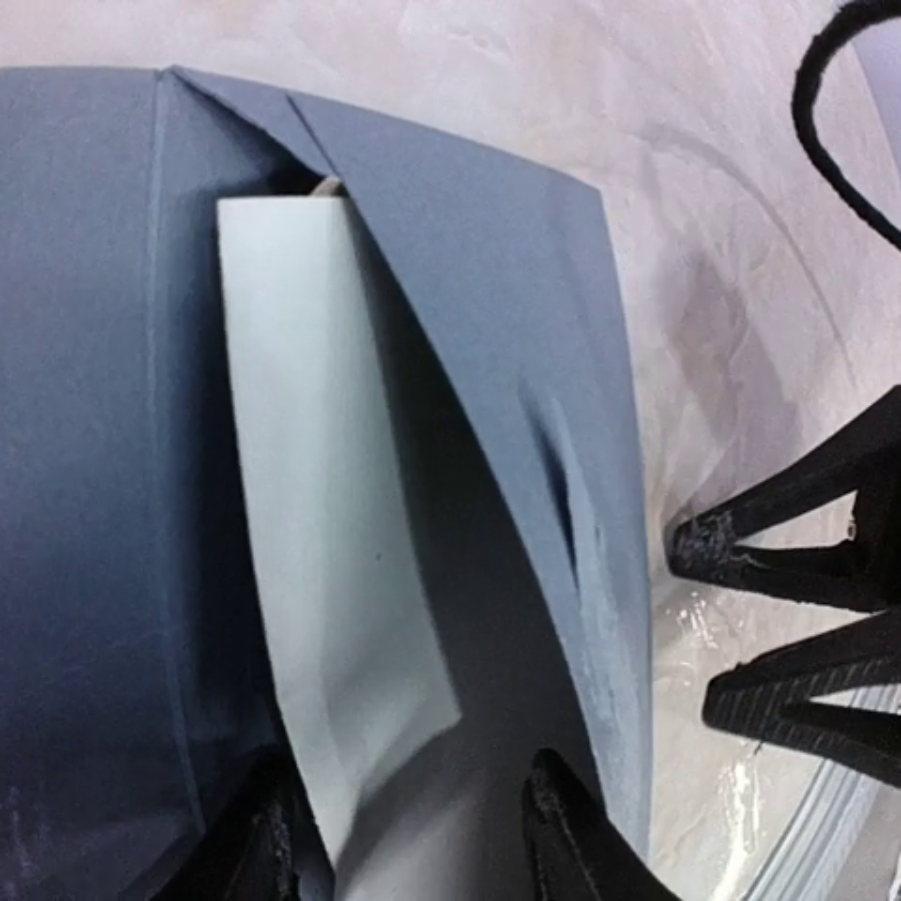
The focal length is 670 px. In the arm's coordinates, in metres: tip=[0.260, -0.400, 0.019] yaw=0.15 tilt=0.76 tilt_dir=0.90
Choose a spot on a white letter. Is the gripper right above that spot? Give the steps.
White letter: at (314, 488)
Where the gripper would land: (389, 769)
Error right in the image ≈ -0.013 m
Error up in the image ≈ 0.046 m
Image right, in the arm's axes = (cos(yaw), sin(yaw)) = (cos(0.15), sin(0.15)) = (0.989, 0.149)
Image up, in the arm's axes = (-sin(yaw), cos(yaw)) = (-0.149, 0.989)
Move = error right × image right + error up × image up = -0.013 × (0.989, 0.149) + 0.046 × (-0.149, 0.989) = (-0.020, 0.044) m
Target = tip + move = (0.260, -0.400) + (-0.020, 0.044) = (0.240, -0.356) m
Length of the move = √((-0.020)² + 0.044²) = 0.048 m
Lined up (within 0.02 m)? 0.048 ≥ 0.02, so no
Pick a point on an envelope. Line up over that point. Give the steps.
Envelope: at (44, 472)
Where the gripper would land: (389, 769)
Error right in the image ≈ -0.049 m
Error up in the image ≈ 0.048 m
Image right, in the arm's axes = (cos(yaw), sin(yaw)) = (cos(0.15), sin(0.15)) = (0.989, 0.149)
Image up, in the arm's axes = (-sin(yaw), cos(yaw)) = (-0.149, 0.989)
Move = error right × image right + error up × image up = -0.049 × (0.989, 0.149) + 0.048 × (-0.149, 0.989) = (-0.056, 0.040) m
Target = tip + move = (0.260, -0.400) + (-0.056, 0.040) = (0.204, -0.360) m
Length of the move = √((-0.056)² + 0.040²) = 0.069 m
Lined up before moving (within 0.02 m)? 0.069 ≥ 0.02, so no
